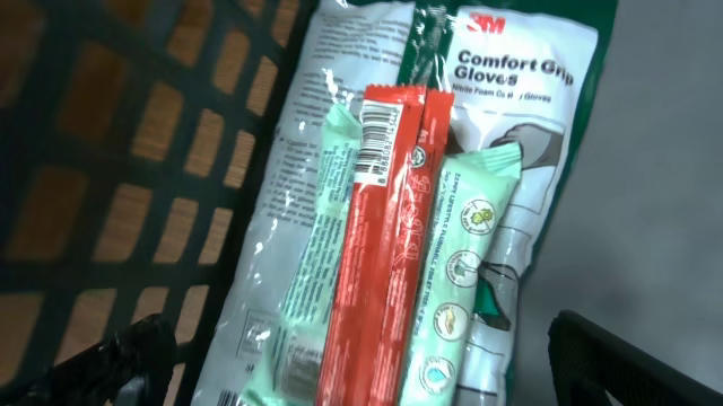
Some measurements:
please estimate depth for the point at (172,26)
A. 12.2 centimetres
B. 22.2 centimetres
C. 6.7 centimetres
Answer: A. 12.2 centimetres
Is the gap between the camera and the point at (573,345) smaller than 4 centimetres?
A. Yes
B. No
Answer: B. No
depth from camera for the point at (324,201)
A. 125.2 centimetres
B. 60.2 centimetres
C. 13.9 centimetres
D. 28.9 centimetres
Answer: C. 13.9 centimetres
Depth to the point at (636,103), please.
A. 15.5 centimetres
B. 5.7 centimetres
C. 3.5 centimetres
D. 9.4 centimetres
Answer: A. 15.5 centimetres
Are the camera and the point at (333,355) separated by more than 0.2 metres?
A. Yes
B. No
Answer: B. No
